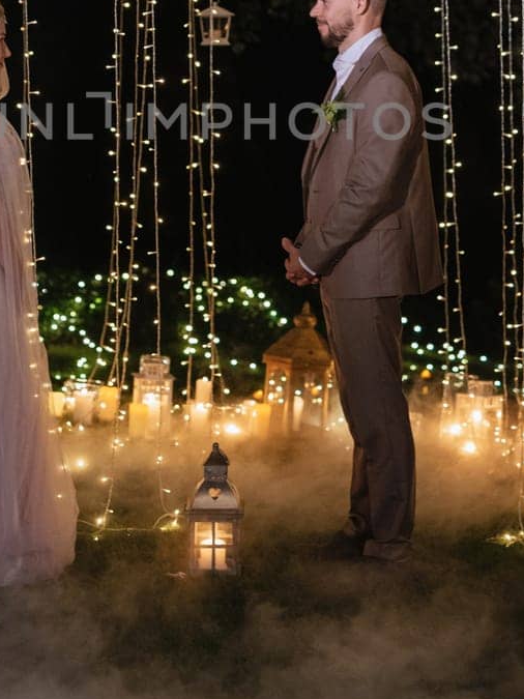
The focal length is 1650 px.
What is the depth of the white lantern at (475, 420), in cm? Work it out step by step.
Edges: (470, 376), (470, 454)
Real size ≈ 29.6 cm
Apparent size = 454 − 376 = 78 px
Distance = focal length × real size ÷ apparent size = 1650 × 29.6 ÷ 78 = 626.2 cm
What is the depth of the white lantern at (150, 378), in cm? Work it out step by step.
Edges: (152, 353), (152, 408)
Real size ≈ 21.1 cm
Apparent size = 408 − 353 = 55 px
Distance = focal length × real size ÷ apparent size = 1650 × 21.1 ÷ 55 = 633.0 cm
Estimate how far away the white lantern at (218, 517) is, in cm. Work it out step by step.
Edges: (214, 442), (214, 574)
Real size ≈ 36.6 cm
Apparent size = 574 − 442 = 132 px
Distance = focal length × real size ÷ apparent size = 1650 × 36.6 ÷ 132 = 457.5 cm
